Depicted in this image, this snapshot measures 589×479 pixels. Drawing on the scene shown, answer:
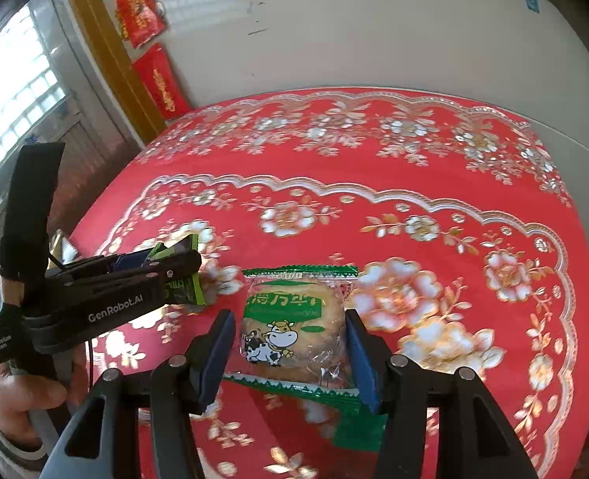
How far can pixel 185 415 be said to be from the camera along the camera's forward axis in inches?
1.90

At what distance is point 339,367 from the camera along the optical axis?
0.091m

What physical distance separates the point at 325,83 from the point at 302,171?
0.310m

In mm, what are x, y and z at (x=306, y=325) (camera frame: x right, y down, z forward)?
(5, 36, 97)

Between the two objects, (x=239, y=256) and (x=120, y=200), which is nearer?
(x=239, y=256)

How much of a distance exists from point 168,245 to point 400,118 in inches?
13.41

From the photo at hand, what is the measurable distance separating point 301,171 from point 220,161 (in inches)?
5.23

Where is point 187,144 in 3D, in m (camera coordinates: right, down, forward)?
(-0.203, -0.184, 0.405)

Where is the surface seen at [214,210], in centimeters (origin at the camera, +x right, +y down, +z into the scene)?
(-8.7, -3.2, 25.2)

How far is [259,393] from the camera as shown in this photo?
0.130m

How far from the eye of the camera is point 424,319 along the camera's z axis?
5.27 inches

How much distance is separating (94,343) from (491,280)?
380mm

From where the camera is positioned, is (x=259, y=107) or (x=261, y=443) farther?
(x=259, y=107)

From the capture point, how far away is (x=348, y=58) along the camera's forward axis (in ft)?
1.176

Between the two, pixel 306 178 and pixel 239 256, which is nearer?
pixel 239 256

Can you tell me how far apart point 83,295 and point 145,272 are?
46 mm

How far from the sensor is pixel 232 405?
0.128 meters

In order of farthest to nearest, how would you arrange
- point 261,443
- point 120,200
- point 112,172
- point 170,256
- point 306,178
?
point 112,172
point 120,200
point 306,178
point 170,256
point 261,443

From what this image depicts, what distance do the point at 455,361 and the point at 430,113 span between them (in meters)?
0.336

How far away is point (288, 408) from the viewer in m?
0.121

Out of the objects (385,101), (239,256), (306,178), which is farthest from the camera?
(385,101)

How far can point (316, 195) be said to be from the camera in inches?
8.94

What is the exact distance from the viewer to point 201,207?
0.864 ft
